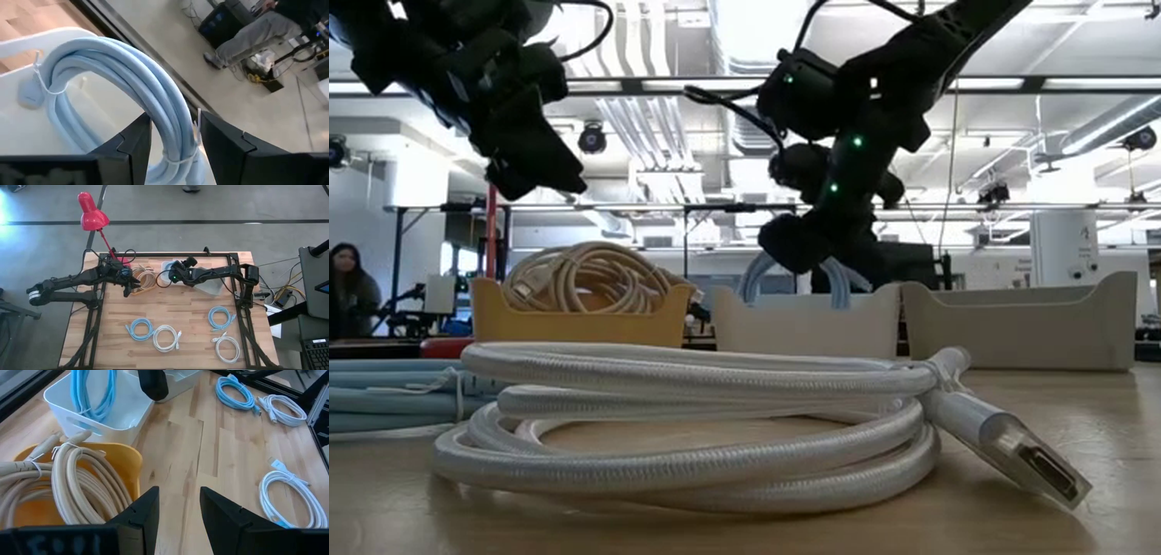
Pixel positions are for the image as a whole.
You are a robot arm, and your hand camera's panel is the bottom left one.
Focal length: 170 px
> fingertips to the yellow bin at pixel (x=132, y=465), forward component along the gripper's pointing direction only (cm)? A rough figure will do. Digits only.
13
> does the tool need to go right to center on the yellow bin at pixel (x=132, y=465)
no
